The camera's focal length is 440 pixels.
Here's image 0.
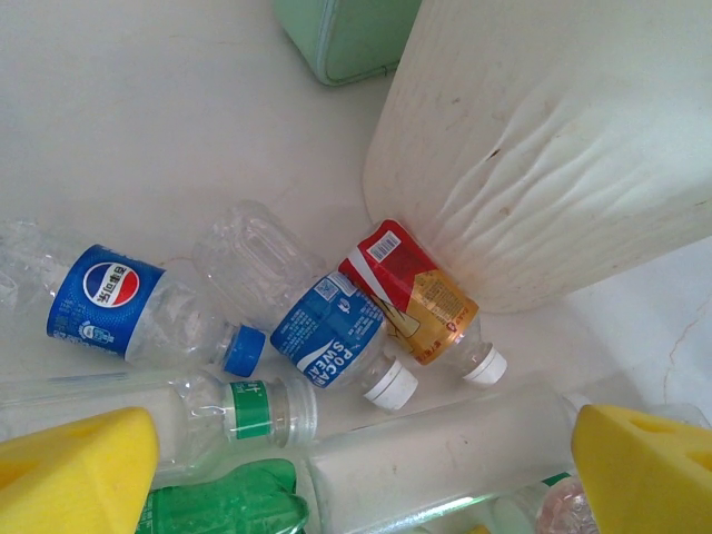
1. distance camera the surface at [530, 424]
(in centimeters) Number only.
27
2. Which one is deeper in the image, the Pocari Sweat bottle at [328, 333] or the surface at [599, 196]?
Pocari Sweat bottle at [328, 333]
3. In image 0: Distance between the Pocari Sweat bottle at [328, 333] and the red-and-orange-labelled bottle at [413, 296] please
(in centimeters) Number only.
6
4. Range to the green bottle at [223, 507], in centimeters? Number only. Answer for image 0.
21
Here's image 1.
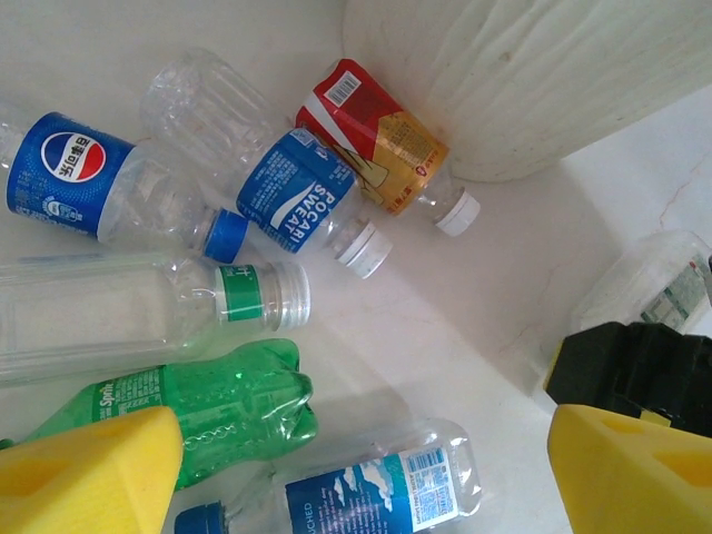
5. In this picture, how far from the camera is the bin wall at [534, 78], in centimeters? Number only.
22
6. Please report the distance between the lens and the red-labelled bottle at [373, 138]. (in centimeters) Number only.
26
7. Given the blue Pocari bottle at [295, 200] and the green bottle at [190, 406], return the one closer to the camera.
green bottle
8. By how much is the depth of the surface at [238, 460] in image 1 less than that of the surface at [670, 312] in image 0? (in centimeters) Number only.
21
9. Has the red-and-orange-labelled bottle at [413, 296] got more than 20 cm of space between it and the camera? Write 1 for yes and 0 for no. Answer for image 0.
1
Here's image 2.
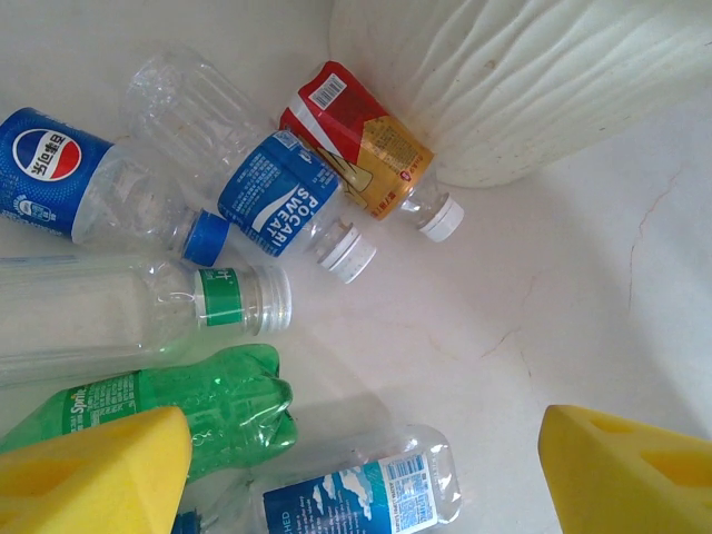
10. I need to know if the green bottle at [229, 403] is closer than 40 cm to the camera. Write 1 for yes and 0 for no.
1
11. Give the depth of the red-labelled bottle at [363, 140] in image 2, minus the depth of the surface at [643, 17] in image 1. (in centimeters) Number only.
9
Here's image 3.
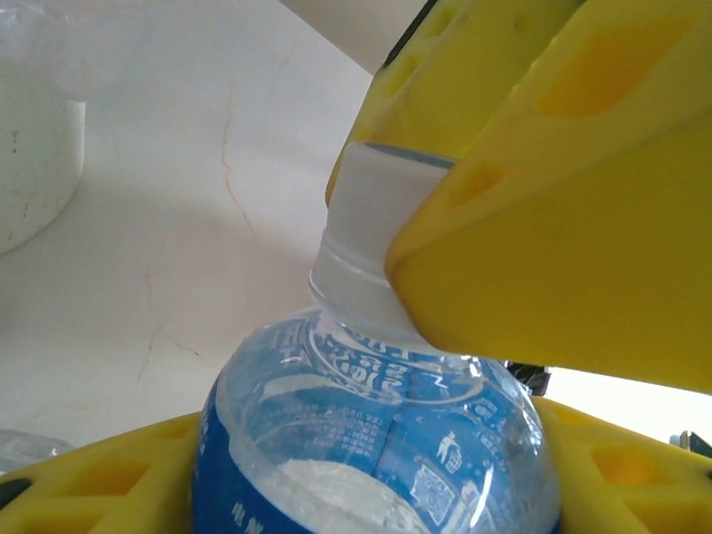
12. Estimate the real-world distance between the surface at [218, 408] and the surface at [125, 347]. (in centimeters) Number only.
30
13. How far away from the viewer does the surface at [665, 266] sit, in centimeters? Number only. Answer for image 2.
41
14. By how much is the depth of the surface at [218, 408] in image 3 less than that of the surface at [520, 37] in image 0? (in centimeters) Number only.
11
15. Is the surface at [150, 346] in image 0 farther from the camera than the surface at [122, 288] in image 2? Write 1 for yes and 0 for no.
1
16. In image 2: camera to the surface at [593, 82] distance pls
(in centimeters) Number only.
20
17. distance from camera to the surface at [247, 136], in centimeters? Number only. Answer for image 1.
24
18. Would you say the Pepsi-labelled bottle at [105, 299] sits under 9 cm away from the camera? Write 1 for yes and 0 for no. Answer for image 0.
0
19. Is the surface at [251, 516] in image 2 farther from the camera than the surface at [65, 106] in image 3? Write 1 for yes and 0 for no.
0
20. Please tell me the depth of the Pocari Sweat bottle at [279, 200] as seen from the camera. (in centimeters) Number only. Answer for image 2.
23
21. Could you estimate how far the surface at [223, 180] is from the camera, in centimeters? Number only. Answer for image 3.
42
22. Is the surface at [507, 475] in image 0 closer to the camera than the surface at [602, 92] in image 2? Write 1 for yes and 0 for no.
0
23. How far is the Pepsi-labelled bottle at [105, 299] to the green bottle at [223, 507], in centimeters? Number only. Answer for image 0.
12
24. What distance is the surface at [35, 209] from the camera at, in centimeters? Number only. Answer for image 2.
21
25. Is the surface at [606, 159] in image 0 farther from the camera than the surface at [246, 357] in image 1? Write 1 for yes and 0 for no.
0
